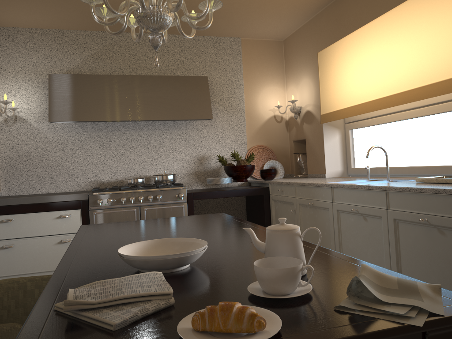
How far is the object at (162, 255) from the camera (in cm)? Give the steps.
Endpoints: (118, 256), (207, 247)
Actual size ≈ 28.5 cm
Size in pixels = √((207 − 118)² + (256 − 247)²) = 89 px
Focal length ≈ 390 px
Distance = focal length × actual size / size in pixels = 390 × 28.5 / 89 = 124.9 cm
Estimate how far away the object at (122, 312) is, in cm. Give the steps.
Endpoints: (54, 307), (175, 302)
Actual size ≈ 27.5 cm
Size in pixels = √((175 − 54)² + (307 − 302)²) = 121 px
Distance = focal length × actual size / size in pixels = 390 × 27.5 / 121 = 88.6 cm
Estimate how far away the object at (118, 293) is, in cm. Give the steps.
Endpoints: (63, 301), (172, 288)
Actual size ≈ 25.9 cm
Size in pixels = √((172 − 63)² + (301 − 288)²) = 110 px
Distance = focal length × actual size / size in pixels = 390 × 25.9 / 110 = 91.8 cm
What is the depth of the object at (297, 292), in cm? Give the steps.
Endpoints: (247, 287), (311, 290)
Actual size ≈ 15.4 cm
Size in pixels = √((311 − 247)² + (290 − 287)²) = 64 px
Distance = focal length × actual size / size in pixels = 390 × 15.4 / 64 = 93.8 cm
